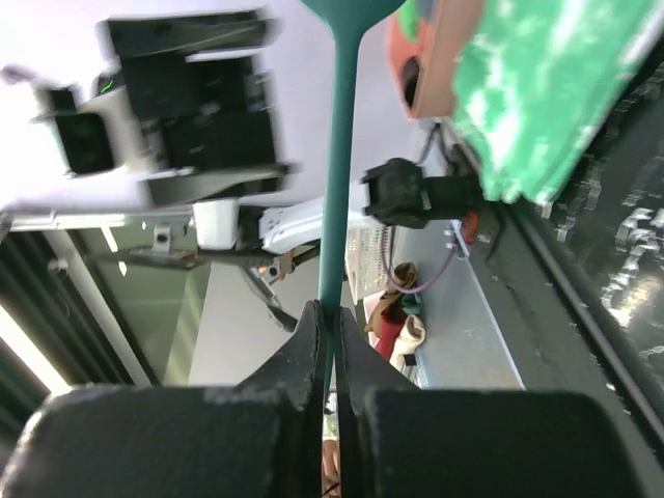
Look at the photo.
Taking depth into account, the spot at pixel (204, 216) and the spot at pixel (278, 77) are 33.5 cm apart.
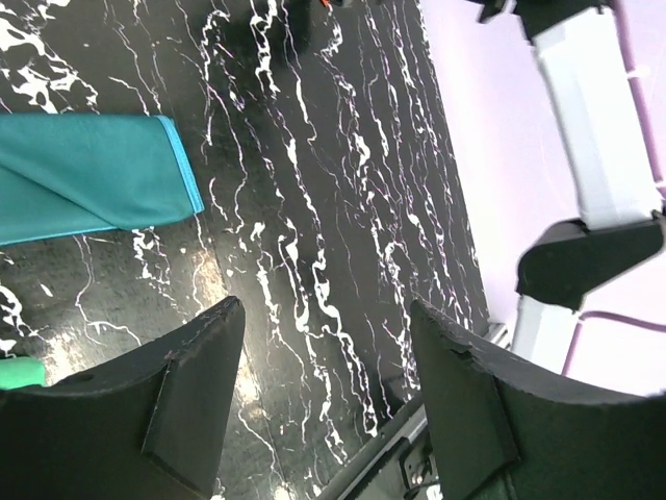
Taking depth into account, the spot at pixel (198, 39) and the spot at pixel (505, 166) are 54.5 cm apart.
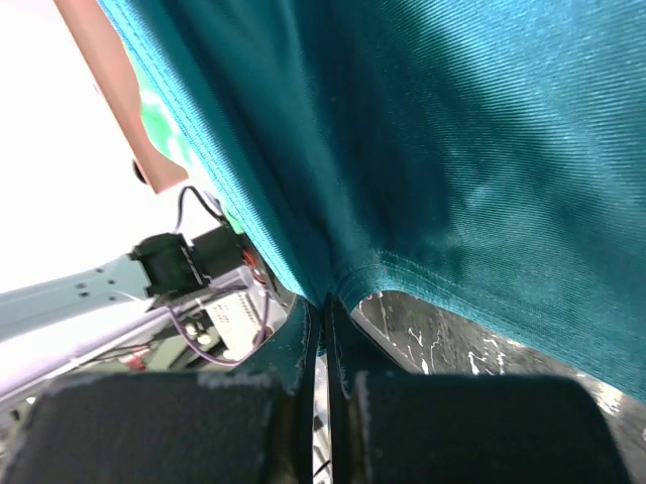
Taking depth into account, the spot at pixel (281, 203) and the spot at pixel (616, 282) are 9.4 cm apart.
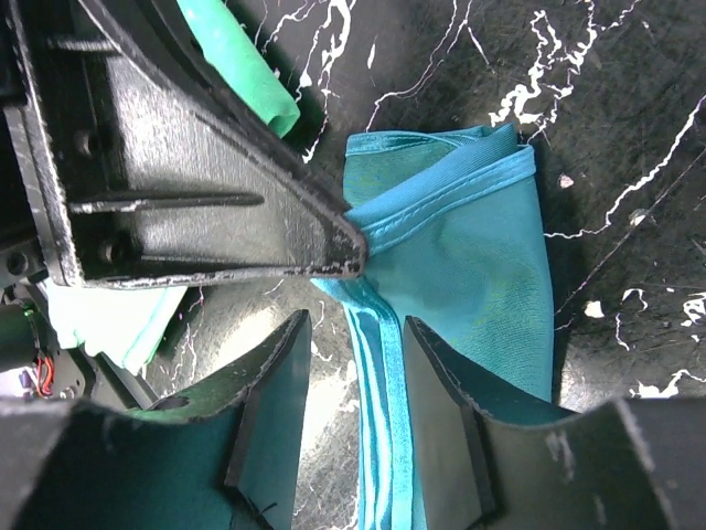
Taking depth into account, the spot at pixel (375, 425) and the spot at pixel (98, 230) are 13.8 cm apart.
